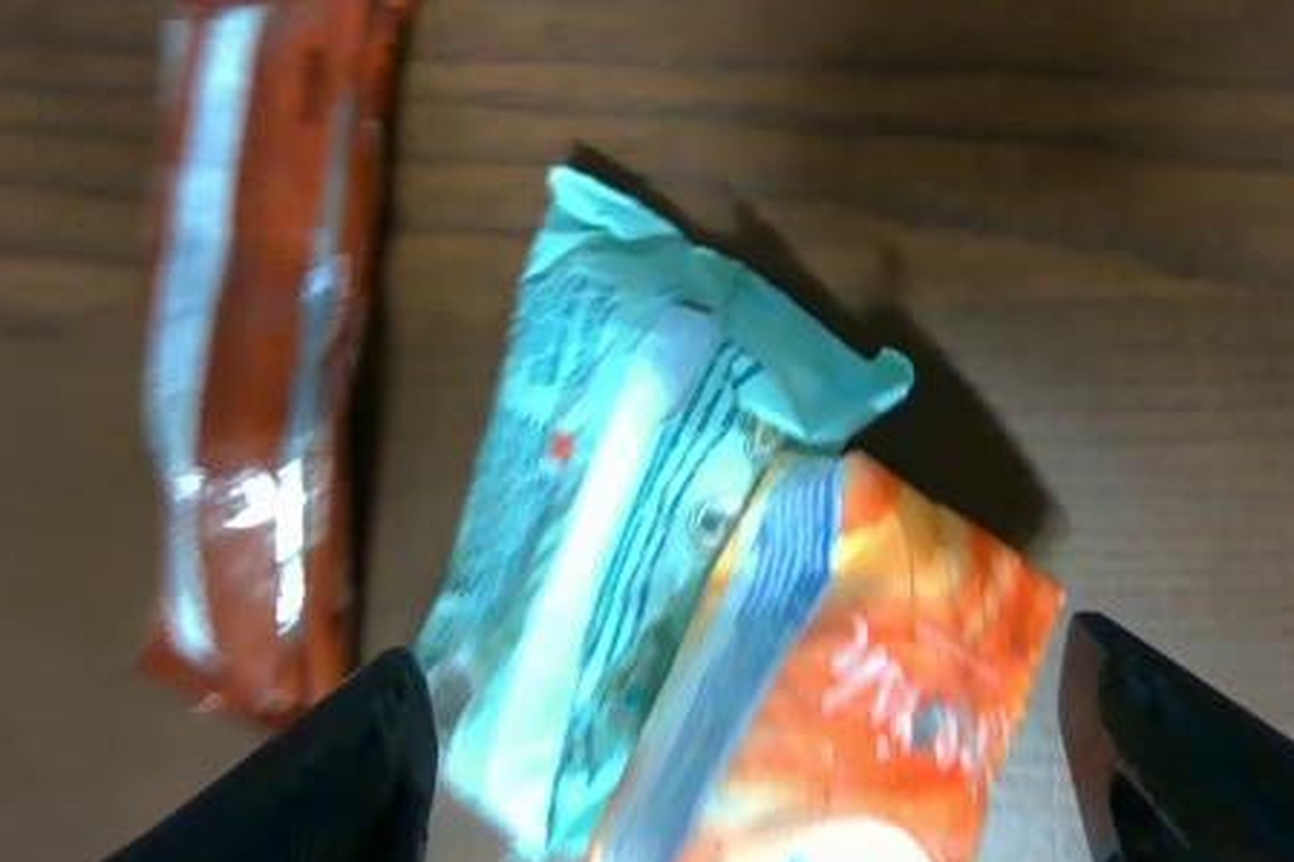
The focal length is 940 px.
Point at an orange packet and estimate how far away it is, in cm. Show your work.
Location: (877, 681)
Endpoints: (682, 646), (991, 781)
Apparent size = √((991 − 682)² + (781 − 646)²) = 337 px
True size ≈ 5.2 cm
Distance from the camera = focal length × true size ÷ apparent size = 940 × 5.2 ÷ 337 = 14.5 cm
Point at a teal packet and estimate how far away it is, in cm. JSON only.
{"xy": [600, 580], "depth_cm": 15.6}
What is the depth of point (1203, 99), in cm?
16.5
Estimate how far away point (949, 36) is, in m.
0.17
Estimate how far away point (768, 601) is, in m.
0.14
